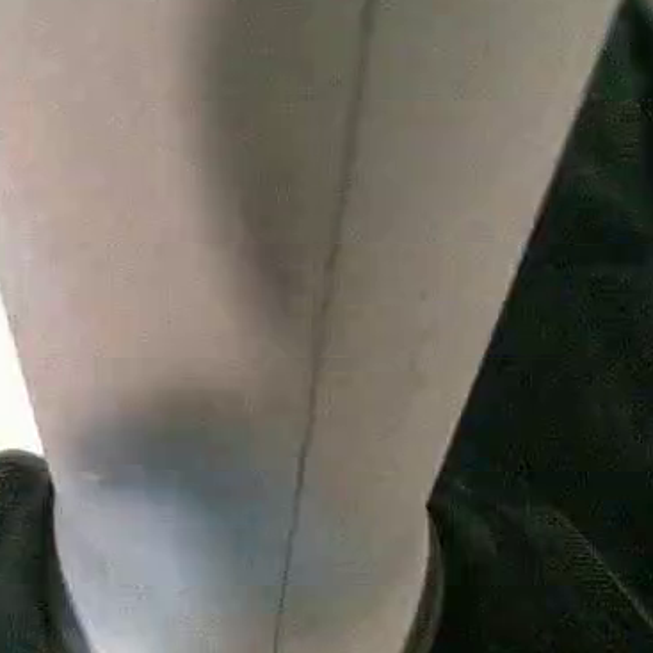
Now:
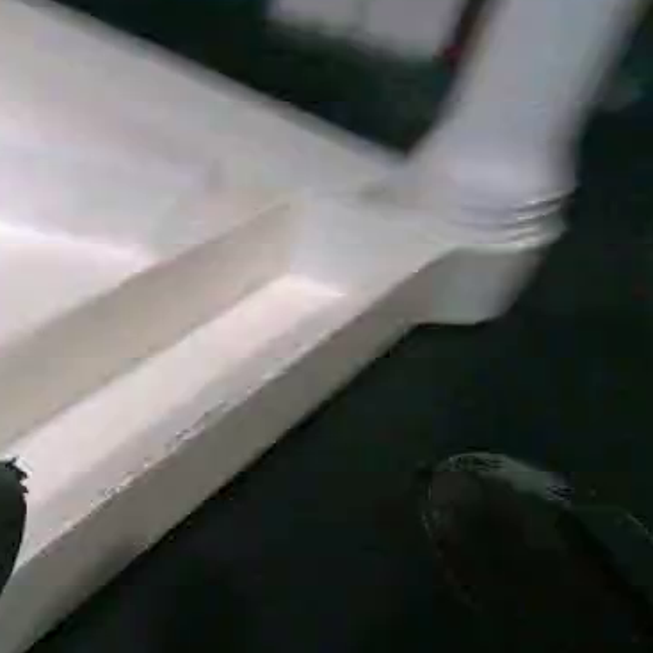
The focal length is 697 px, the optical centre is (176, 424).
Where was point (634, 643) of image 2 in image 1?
on the gripper
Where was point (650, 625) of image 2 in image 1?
on the gripper
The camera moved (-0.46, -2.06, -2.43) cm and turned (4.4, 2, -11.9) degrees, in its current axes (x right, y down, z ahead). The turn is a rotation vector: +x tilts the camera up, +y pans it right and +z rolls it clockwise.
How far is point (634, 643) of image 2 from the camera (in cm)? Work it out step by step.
In image 1: it moves with the camera, so can't triangulate
Depth ≈ 6.4 cm
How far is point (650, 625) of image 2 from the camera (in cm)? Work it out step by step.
In image 1: it moves with the camera, so can't triangulate
Depth ≈ 6.3 cm
